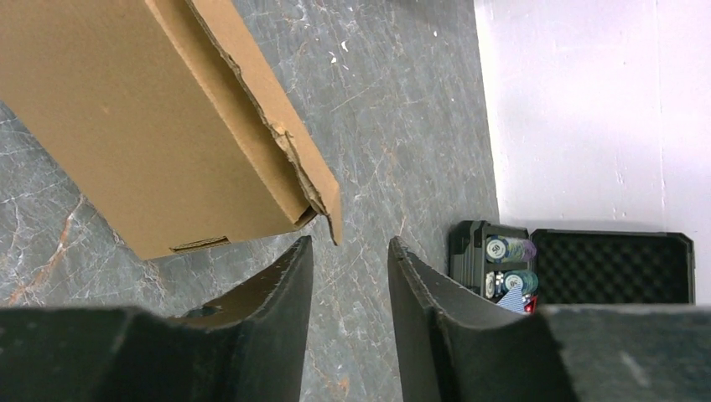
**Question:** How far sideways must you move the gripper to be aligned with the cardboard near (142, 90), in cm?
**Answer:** 7.5 cm to the left

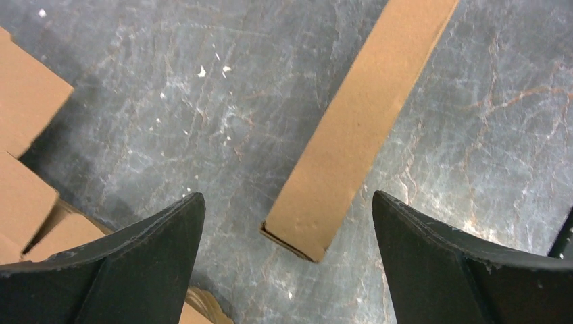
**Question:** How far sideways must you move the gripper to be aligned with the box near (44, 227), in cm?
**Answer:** 19.8 cm to the left

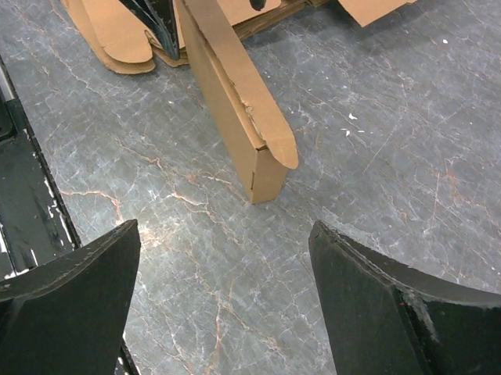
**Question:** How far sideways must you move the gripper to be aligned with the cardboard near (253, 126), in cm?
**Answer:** 2.1 cm to the right

